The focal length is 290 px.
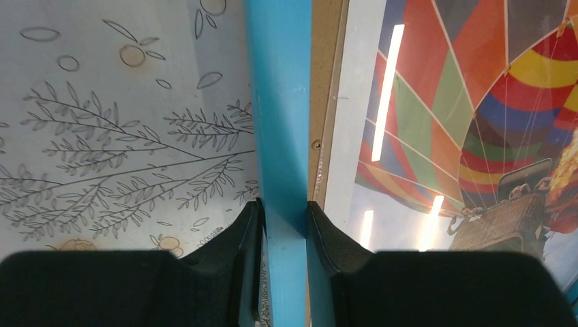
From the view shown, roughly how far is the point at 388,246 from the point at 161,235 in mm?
146

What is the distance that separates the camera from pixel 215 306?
5.5 cm

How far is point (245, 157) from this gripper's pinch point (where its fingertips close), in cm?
3.1

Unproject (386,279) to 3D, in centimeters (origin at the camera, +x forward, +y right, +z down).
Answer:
(3.8, 1.2, 1.5)

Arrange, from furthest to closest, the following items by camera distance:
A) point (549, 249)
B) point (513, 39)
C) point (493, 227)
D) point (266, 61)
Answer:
1. point (549, 249)
2. point (493, 227)
3. point (513, 39)
4. point (266, 61)

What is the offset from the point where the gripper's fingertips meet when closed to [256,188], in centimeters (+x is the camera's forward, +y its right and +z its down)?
(0.6, -1.6, -0.7)

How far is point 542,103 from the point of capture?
171mm

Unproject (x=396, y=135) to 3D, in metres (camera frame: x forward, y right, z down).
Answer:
(0.157, 0.057, -0.017)

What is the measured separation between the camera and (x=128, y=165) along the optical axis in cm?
13.3

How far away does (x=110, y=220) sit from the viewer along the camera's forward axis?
144 mm

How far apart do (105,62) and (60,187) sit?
2.46 inches

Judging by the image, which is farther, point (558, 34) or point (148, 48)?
point (558, 34)

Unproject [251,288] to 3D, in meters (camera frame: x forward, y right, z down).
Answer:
(0.096, -0.013, 0.040)

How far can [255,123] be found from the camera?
11.2 centimetres

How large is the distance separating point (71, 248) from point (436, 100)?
0.202 m

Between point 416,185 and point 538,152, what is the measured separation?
3.60 inches

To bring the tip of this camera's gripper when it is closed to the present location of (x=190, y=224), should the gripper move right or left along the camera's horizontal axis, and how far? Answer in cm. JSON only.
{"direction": "left", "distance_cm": 5.2}

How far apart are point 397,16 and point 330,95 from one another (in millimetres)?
43

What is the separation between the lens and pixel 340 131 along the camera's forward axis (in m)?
0.147

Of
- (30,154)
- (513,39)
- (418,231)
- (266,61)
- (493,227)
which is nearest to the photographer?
(266,61)

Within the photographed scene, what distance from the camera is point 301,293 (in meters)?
0.163

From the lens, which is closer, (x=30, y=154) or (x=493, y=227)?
(x=30, y=154)

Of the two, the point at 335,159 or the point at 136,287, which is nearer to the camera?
the point at 136,287

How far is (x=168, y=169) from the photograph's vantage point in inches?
5.45

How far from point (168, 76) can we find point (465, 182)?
18.4cm

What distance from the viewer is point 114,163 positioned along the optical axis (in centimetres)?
13.0

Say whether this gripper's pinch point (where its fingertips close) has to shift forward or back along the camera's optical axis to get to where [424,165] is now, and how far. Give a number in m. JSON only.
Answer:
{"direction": "forward", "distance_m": 0.024}
